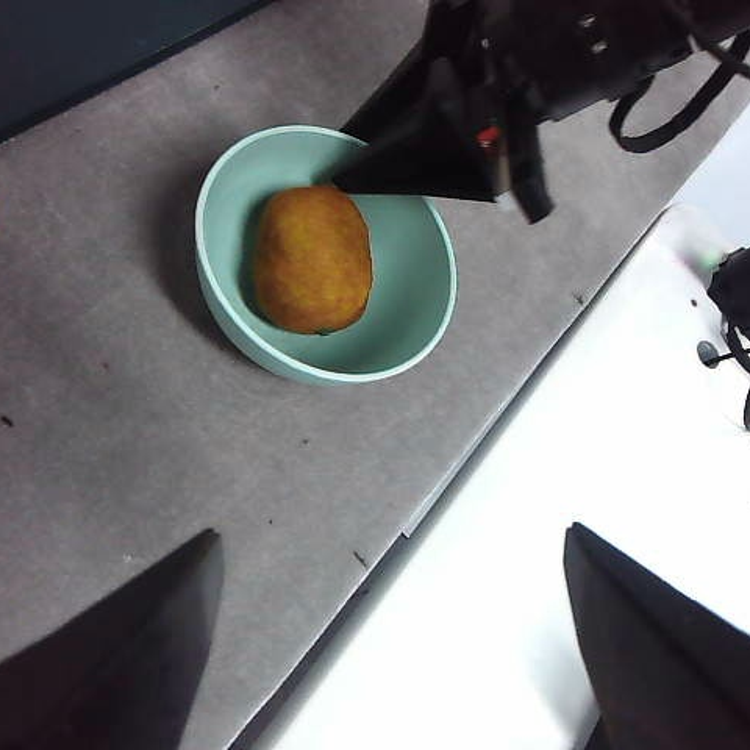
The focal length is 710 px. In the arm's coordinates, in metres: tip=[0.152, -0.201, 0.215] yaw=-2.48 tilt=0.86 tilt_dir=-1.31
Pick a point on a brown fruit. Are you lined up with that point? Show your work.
Brown fruit: pixel (313, 261)
Going straight down, the gripper lands at: (204, 628)
Error right in the image ≈ 0.022 m
Error up in the image ≈ 0.147 m
Image right, in the arm's axes = (cos(yaw), sin(yaw)) = (cos(-2.48), sin(-2.48)) = (-0.789, -0.614)
Image up, in the arm's axes = (-sin(yaw), cos(yaw)) = (0.614, -0.789)
Move = error right * image right + error up * image up = 0.022 * (-0.789, -0.614) + 0.147 * (0.614, -0.789) = (0.073, -0.129) m
Goal = tip + move = (0.152, -0.201) + (0.073, -0.129) = (0.225, -0.330) m
Length of the move = sqrt(0.073^2 + (-0.129)^2) = 0.148 m
Lined up (within 0.02 m)? 0.148 >= 0.02, so no
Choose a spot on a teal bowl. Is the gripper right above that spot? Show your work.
Teal bowl: pixel (408, 283)
Going straight down, the gripper lands at: (204, 628)
Error right in the image ≈ 0.078 m
Error up in the image ≈ 0.161 m
Image right, in the arm's axes = (cos(yaw), sin(yaw)) = (cos(-2.48), sin(-2.48)) = (-0.789, -0.614)
Image up, in the arm's axes = (-sin(yaw), cos(yaw)) = (0.614, -0.789)
Move = error right * image right + error up * image up = 0.078 * (-0.789, -0.614) + 0.161 * (0.614, -0.789) = (0.037, -0.175) m
Goal = tip + move = (0.152, -0.201) + (0.037, -0.175) = (0.189, -0.376) m
Length of the move = sqrt(0.037^2 + (-0.175)^2) = 0.179 m
Lined up (within 0.02 m)? 0.179 >= 0.02, so no
